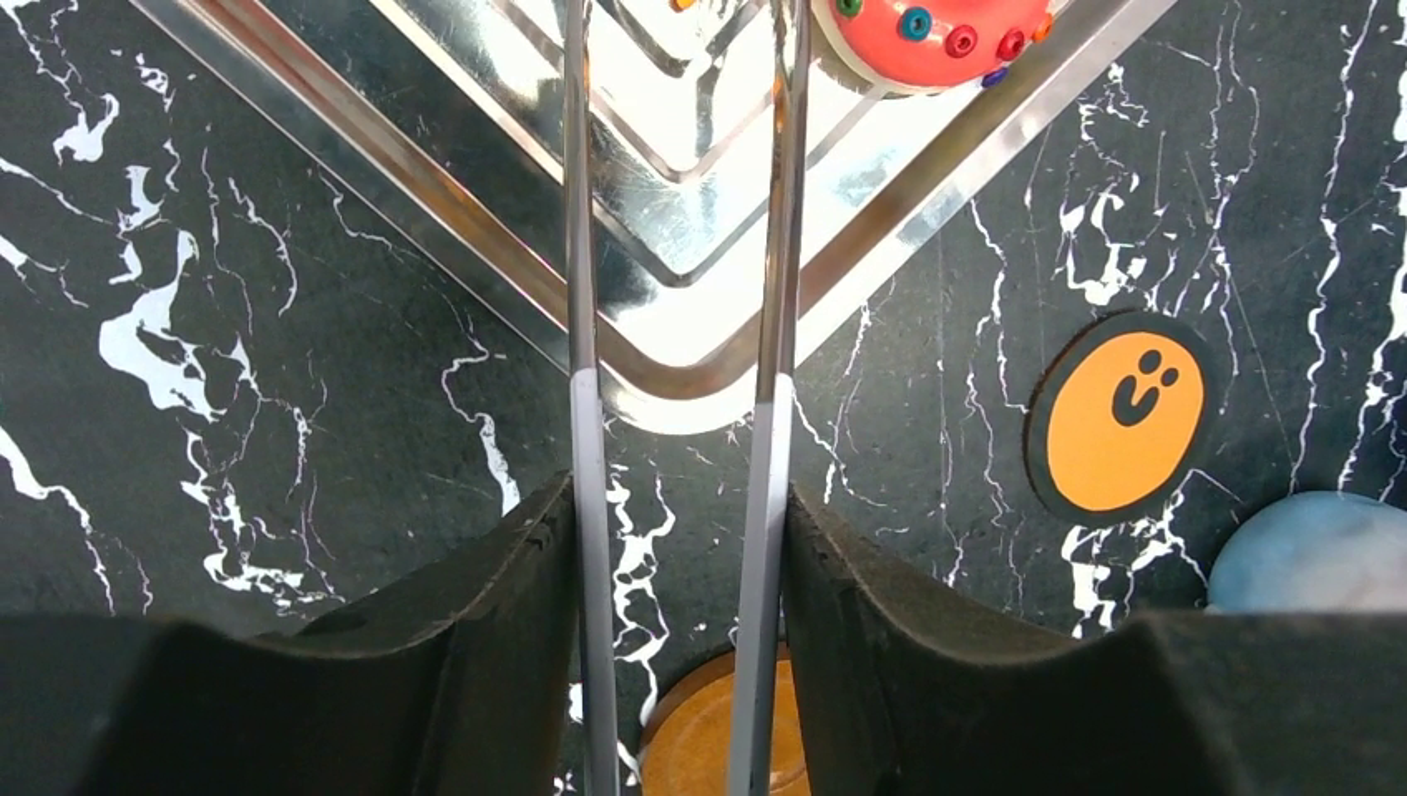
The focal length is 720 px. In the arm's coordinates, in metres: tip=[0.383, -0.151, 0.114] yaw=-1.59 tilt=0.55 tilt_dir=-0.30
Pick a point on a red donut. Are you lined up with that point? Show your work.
Red donut: at (916, 45)
Going straight down, the gripper lands at: (636, 364)
Error right in the picture ≈ 0.073 m
Error up in the picture ≈ 0.092 m
Picture right, in the arm's axes = (cos(yaw), sin(yaw)) = (cos(-1.59), sin(-1.59)) = (-0.019, -1.000)
Picture up, in the arm's axes = (-sin(yaw), cos(yaw)) = (1.000, -0.019)
Move = error right × picture right + error up × picture up = 0.073 × (-0.019, -1.000) + 0.092 × (1.000, -0.019) = (0.091, -0.075) m
New position = tip + move = (0.383, -0.151) + (0.091, -0.075) = (0.474, -0.226) m
Distance to move = √(0.091² + (-0.075)²) = 0.118 m
Lined up (within 0.02 m)? 0.118 ≥ 0.02, so no
